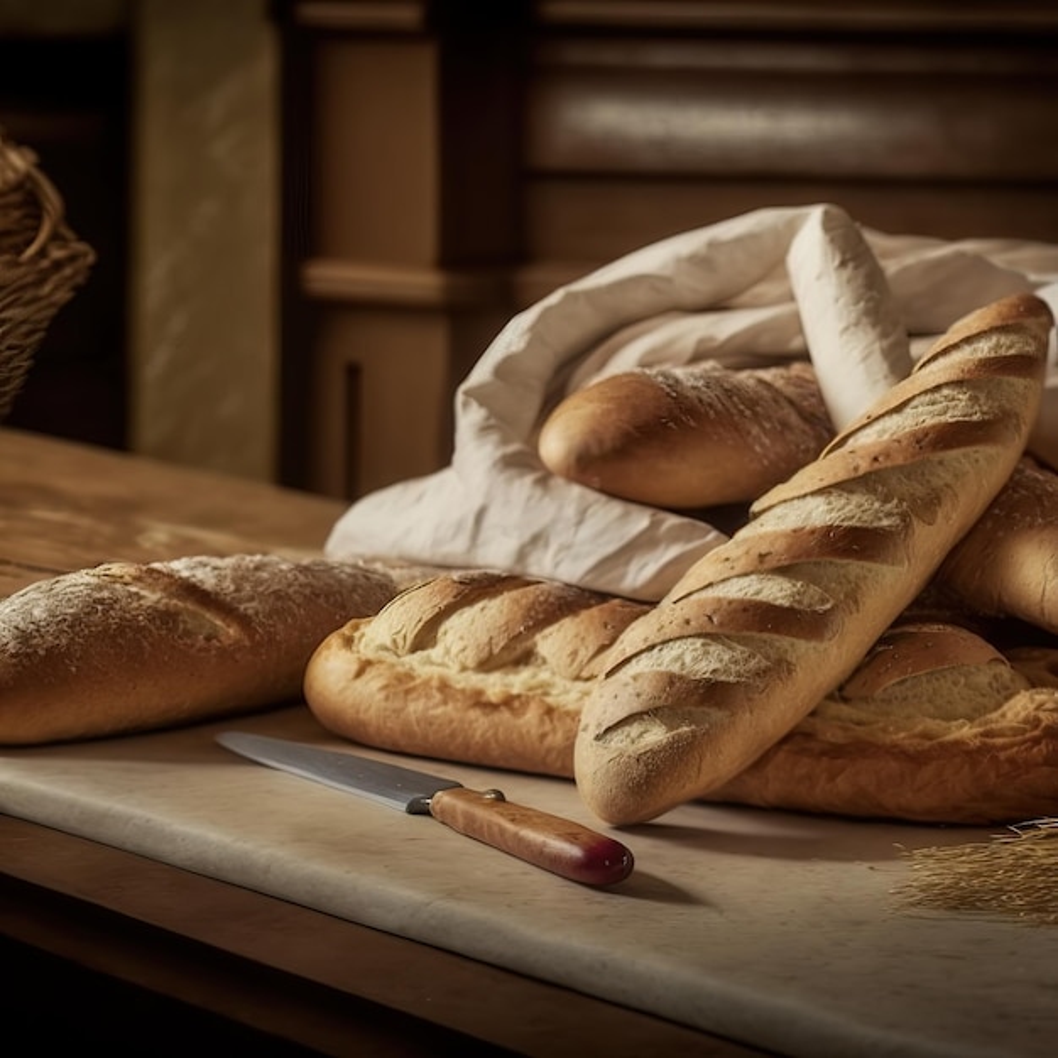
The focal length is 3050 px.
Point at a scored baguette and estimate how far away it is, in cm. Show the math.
Position in the image: (813, 575)
Endpoints: (590, 803), (1052, 321)
Size in the image = sqrt((1052 - 590)**2 + (803 - 321)**2) = 668 px
Physical size ~ 33.9 cm
Depth = focal length * physical size / size in the image = 3050 * 33.9 / 668 = 154.8 cm
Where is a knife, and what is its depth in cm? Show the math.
Position in the image: (450, 807)
Endpoints: (223, 732), (629, 867)
Size in the image = sqrt((629 - 223)**2 + (867 - 732)**2) = 428 px
Physical size ~ 21.2 cm
Depth = focal length * physical size / size in the image = 3050 * 21.2 / 428 = 151.1 cm
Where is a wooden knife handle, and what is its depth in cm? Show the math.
Position in the image: (533, 835)
Endpoints: (431, 798), (631, 871)
Size in the image = sqrt((631 - 431)**2 + (871 - 798)**2) = 213 px
Physical size ~ 10.2 cm
Depth = focal length * physical size / size in the image = 3050 * 10.2 / 213 = 146.1 cm
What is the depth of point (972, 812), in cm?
153.8
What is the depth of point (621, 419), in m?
1.765
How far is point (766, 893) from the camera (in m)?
1.447
